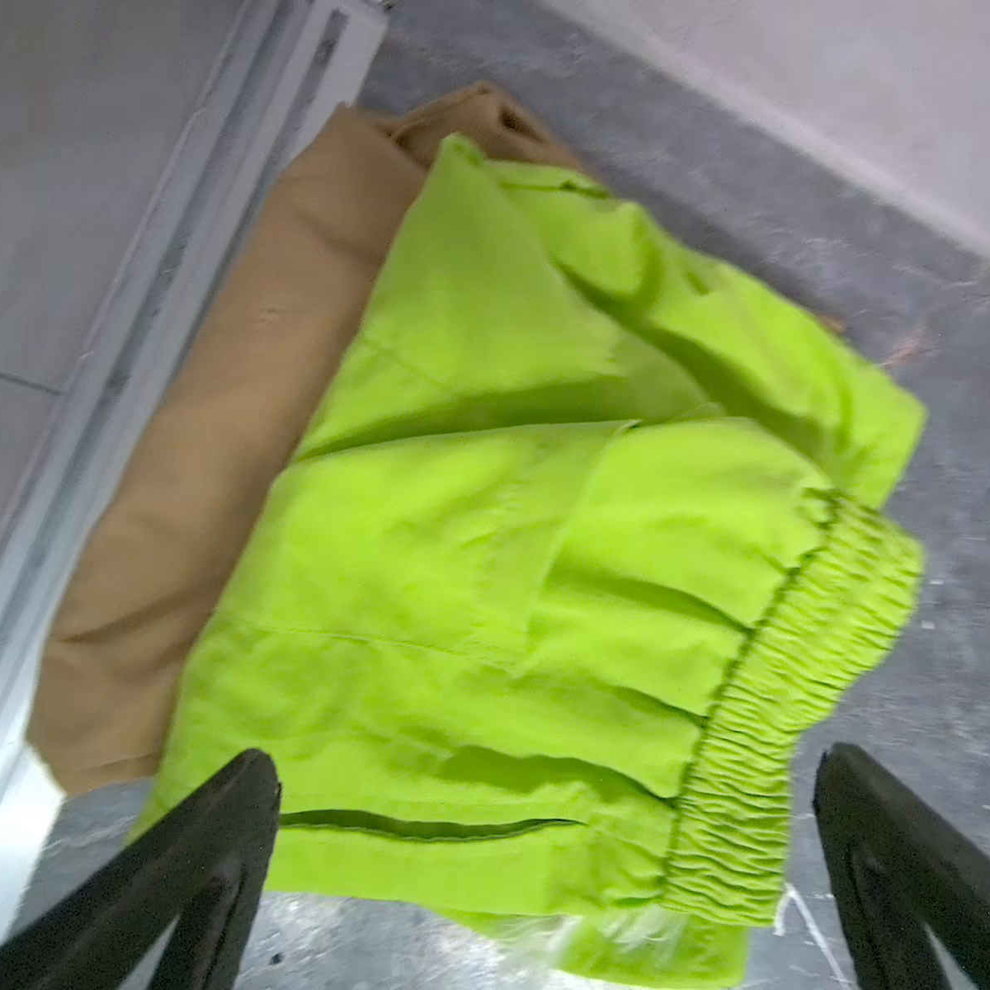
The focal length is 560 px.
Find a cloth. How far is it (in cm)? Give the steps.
Pixel: (579, 572)
Edge pixels: (290, 466), (817, 719)
Size in the image = sqrt((817 - 290)**2 + (719 - 466)**2) = 585 px
Real size ~ 22.4 cm
Distance = focal length * real size / size in the image = 560 * 22.4 / 585 = 21.4 cm
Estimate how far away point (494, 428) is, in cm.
20.0
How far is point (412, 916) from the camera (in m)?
0.257
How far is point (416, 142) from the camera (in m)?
0.255
